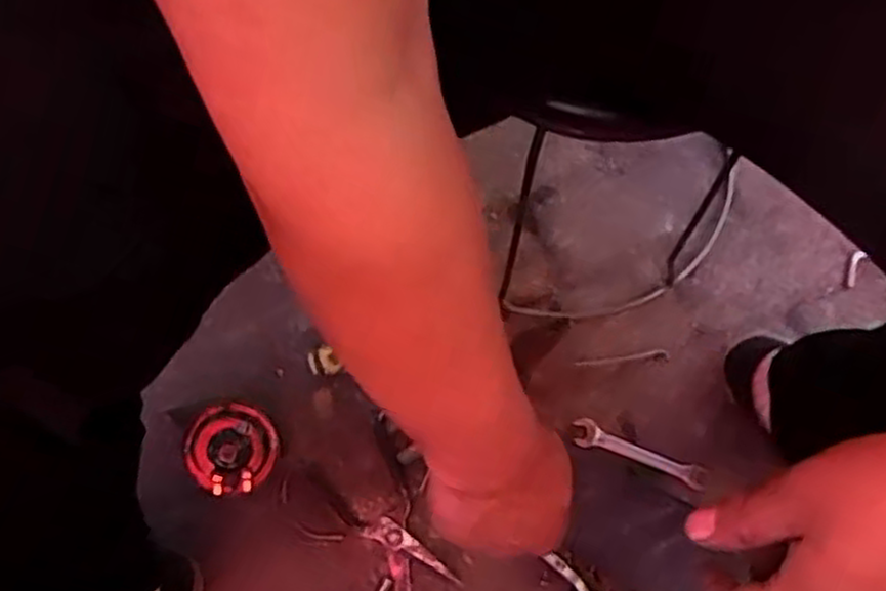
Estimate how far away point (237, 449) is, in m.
0.709
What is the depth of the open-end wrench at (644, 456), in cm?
76.0
